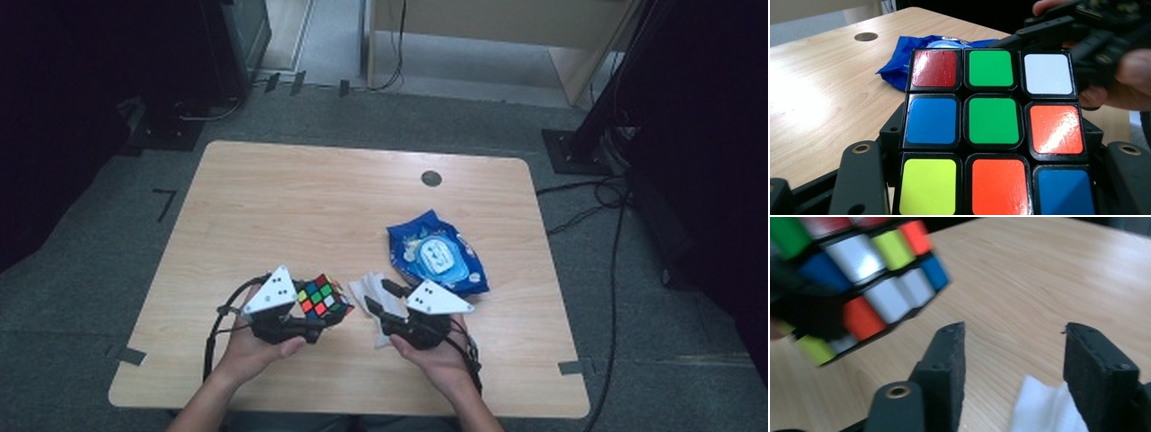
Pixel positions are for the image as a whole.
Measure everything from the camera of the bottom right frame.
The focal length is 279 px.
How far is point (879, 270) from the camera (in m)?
0.11
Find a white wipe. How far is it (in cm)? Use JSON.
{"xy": [1055, 429], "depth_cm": 19.4}
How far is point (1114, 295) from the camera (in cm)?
32.6
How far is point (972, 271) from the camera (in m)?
0.39
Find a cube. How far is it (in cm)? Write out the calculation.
Location: (851, 252)
Opposite edges: (773, 294), (918, 217)
Apparent size = sqrt((918 - 773)**2 + (294 - 217)**2) = 164 px
Actual size ~ 6.7 cm
Distance = focal length * actual size / apparent size = 279 * 6.7 / 164 = 11.4 cm
